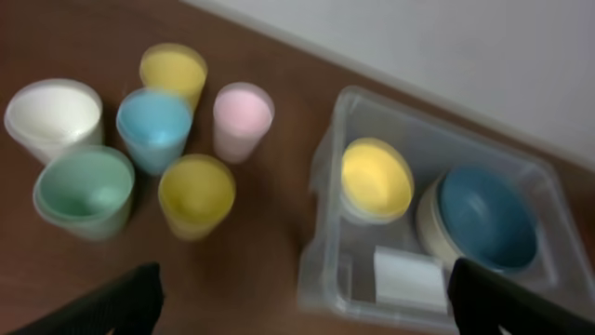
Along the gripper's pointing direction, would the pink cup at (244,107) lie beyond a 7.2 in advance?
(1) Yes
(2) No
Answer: 1
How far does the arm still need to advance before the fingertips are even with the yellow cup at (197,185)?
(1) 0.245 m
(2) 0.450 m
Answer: 1
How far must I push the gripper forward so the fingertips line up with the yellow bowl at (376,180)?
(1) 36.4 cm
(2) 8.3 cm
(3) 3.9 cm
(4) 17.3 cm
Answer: 1
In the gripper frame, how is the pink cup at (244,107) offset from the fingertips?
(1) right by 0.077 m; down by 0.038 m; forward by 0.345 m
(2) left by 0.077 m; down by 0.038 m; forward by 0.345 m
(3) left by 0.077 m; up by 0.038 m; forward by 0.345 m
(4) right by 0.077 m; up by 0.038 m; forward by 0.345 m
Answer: 2
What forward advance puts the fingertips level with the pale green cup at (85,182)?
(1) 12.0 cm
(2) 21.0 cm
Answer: 2
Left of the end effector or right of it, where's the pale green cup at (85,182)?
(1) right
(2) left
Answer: 2
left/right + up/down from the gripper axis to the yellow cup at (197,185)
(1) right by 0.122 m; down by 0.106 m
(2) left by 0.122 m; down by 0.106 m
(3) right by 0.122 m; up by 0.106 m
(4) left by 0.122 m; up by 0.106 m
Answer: 2
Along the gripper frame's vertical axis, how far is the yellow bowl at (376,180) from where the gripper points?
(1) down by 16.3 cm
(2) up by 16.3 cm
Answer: 1
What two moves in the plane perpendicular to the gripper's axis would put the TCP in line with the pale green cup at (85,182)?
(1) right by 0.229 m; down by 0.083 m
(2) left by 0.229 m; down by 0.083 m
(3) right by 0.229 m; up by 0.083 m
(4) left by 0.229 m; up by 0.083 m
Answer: 2
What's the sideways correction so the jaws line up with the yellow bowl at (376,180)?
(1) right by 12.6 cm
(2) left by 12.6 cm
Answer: 1
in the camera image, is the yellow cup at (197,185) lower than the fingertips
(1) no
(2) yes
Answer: 1
